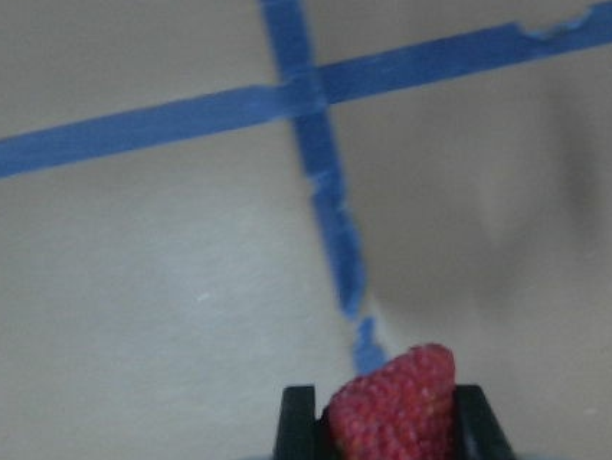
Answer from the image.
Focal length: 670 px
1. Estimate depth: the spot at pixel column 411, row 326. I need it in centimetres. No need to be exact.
Roughly 18 cm.
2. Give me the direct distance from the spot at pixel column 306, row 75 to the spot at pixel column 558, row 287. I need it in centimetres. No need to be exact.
I get 9 cm.
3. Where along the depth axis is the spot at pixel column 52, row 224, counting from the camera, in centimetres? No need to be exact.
Its depth is about 18 cm.
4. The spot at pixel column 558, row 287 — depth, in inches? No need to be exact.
The depth is 7 in.
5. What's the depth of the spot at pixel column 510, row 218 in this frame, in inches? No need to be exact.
7 in or so.
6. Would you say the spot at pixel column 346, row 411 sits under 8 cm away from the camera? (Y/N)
N.
